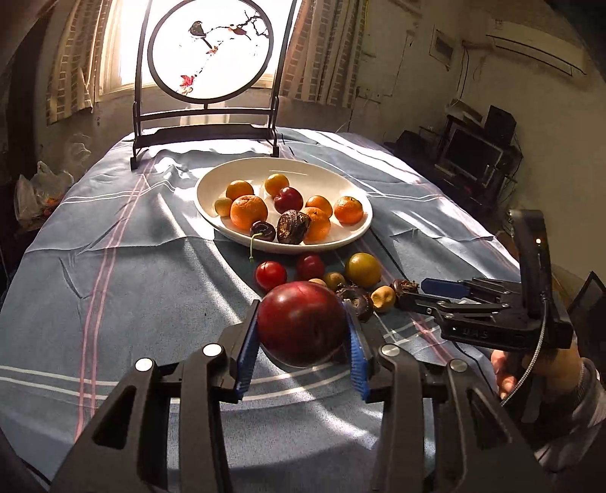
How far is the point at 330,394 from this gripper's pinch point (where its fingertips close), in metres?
0.087

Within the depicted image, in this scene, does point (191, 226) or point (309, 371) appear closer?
point (309, 371)

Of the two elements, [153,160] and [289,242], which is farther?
[153,160]

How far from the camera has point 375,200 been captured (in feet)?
1.451

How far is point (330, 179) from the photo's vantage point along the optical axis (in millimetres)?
409

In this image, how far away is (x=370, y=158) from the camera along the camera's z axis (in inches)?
26.51

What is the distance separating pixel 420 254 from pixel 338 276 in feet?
0.564

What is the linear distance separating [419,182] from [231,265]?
56.4cm

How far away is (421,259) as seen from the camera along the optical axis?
1.002 ft

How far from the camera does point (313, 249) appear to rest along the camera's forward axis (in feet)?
0.792

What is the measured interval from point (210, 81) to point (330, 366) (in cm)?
59.1

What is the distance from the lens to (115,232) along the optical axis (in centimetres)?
24.1

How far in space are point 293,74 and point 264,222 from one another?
1.067 metres

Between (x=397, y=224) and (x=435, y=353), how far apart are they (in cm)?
22.2

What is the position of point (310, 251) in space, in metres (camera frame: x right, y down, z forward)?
(0.010, 0.003, 0.243)

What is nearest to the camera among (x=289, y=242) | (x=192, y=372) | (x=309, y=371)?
(x=192, y=372)

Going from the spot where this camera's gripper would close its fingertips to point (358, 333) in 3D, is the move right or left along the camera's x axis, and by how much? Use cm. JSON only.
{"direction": "right", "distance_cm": 2.4}

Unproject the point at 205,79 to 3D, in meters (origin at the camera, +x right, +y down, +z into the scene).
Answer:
(-0.220, -0.393, 0.401)

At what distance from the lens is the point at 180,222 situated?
0.868 feet

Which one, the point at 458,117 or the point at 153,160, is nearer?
the point at 153,160

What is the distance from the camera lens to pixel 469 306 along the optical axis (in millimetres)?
154

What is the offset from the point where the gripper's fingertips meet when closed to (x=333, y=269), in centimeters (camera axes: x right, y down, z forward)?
(3.8, -1.1, 14.0)

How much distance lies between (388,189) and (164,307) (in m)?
0.508

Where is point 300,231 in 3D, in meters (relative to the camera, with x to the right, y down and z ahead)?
(-0.001, -0.019, 0.248)

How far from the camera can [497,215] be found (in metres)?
1.013

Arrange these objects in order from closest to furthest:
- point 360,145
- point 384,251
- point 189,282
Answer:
point 189,282, point 384,251, point 360,145

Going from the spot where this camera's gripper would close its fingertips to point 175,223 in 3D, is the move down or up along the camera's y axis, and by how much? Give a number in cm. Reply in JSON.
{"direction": "up", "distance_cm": 6.5}
